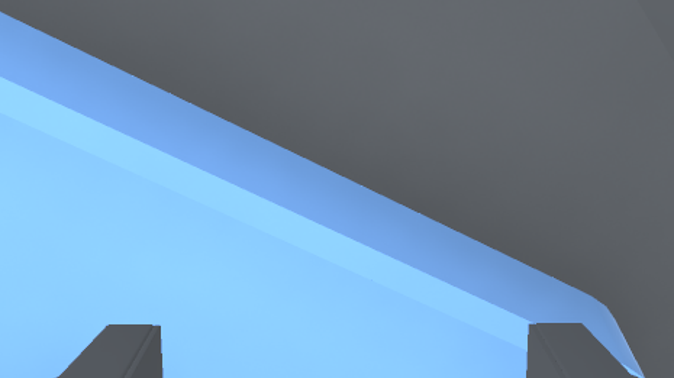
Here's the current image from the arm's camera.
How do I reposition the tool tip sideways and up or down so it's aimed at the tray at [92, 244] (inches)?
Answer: left 2.5, up 0.3
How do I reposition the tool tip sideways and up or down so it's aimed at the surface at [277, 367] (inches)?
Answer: left 0.7, down 1.3
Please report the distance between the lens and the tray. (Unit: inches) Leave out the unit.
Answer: 7.1
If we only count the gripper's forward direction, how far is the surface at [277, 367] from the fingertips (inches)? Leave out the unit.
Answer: 2.2
